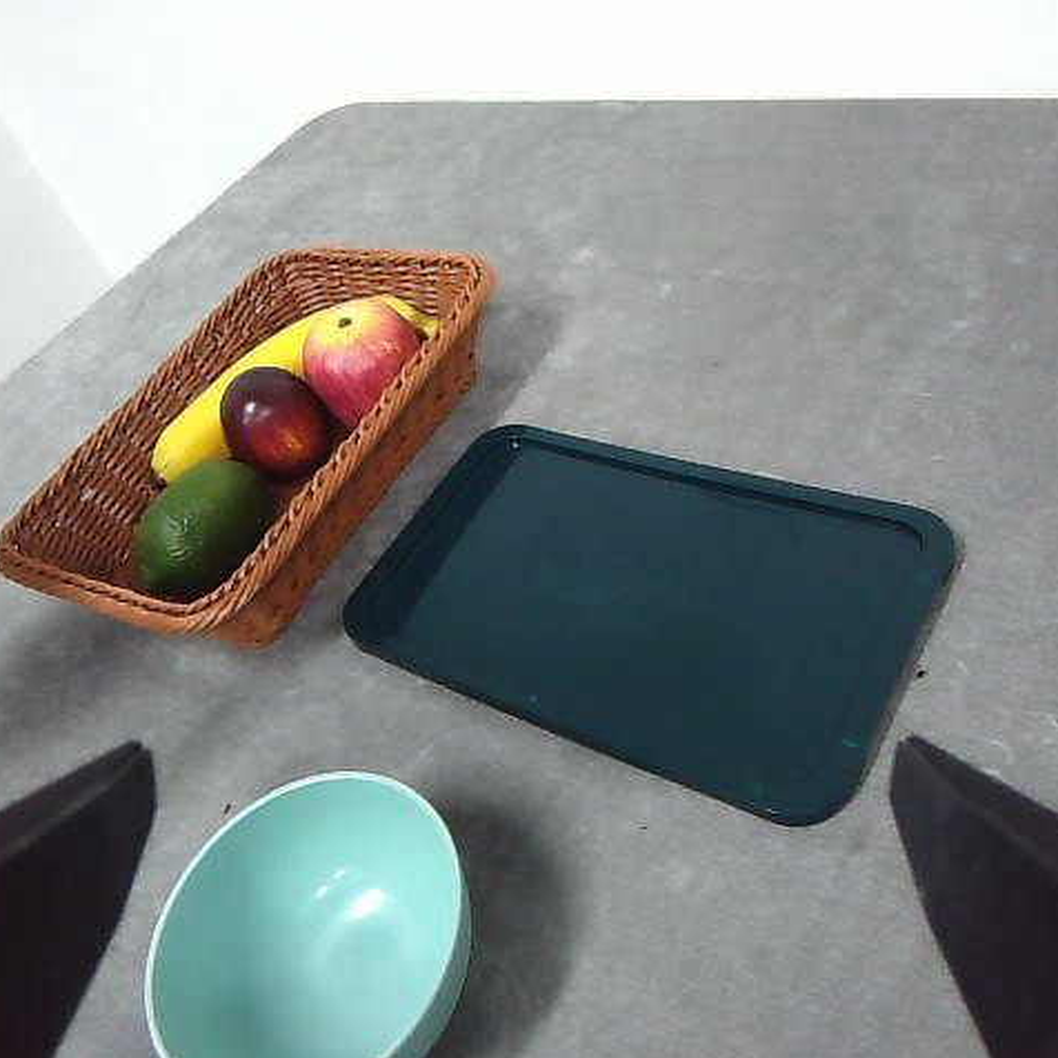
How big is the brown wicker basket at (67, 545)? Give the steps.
True span: about 28.9 cm
Edges: (109, 614), (450, 251)
Span in the image = sqrt((450 - 109)^2 + (614 - 251)^2) = 498 px
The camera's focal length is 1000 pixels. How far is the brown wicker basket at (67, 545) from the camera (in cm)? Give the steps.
Distance from the camera = focal length * true span / span in the image = 1000 * 28.9 / 498 = 58.0 cm
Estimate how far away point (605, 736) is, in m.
0.427
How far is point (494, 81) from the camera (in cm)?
90.9
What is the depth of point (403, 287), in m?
0.643
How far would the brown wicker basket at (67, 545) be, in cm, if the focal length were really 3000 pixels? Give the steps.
Distance from the camera = focal length * true span / span in the image = 3000 * 28.9 / 498 = 174.1 cm
